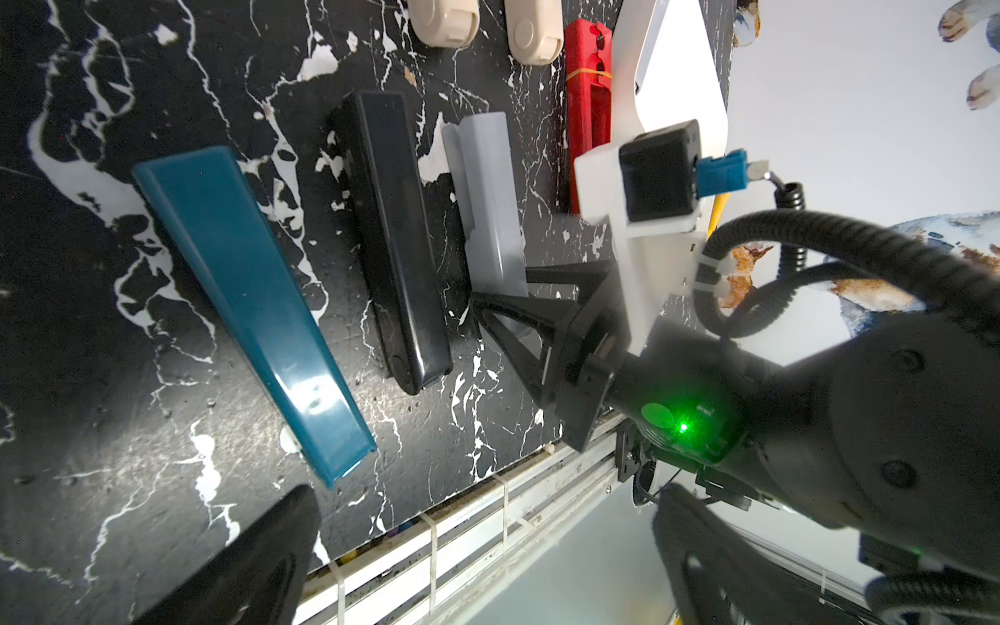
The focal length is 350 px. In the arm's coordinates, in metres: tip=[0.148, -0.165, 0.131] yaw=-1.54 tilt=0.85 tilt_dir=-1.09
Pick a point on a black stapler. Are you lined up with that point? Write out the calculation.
Black stapler: pixel (395, 245)
Spot straight below the gripper: (349, 408)
Error right in the image ~ 0.025 m
Error up in the image ~ 0.067 m
Image right, in the arm's axes = (cos(yaw), sin(yaw)) = (cos(-1.54), sin(-1.54)) = (0.031, -1.000)
Image up, in the arm's axes = (-sin(yaw), cos(yaw)) = (1.000, 0.031)
Move = error right * image right + error up * image up = 0.025 * (0.031, -1.000) + 0.067 * (1.000, 0.031) = (0.068, -0.023) m
Goal = tip + move = (0.148, -0.165) + (0.068, -0.023) = (0.216, -0.188) m
Length of the move = sqrt(0.068**2 + (-0.023)**2) = 0.072 m
Lined up (within 0.02 m)? 0.072 >= 0.02, so no
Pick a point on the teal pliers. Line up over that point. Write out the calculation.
Teal pliers: pixel (254, 310)
Spot straight below the gripper: (349, 408)
Error right in the image ~ -0.032 m
Error up in the image ~ 0.045 m
Image right, in the arm's axes = (cos(yaw), sin(yaw)) = (cos(-1.54), sin(-1.54)) = (0.031, -1.000)
Image up, in the arm's axes = (-sin(yaw), cos(yaw)) = (1.000, 0.031)
Move = error right * image right + error up * image up = -0.032 * (0.031, -1.000) + 0.045 * (1.000, 0.031) = (0.044, 0.033) m
Goal = tip + move = (0.148, -0.165) + (0.044, 0.033) = (0.192, -0.132) m
Length of the move = sqrt(0.044**2 + 0.033**2) = 0.055 m
Lined up before moving (within 0.02 m)? 0.055 >= 0.02, so no
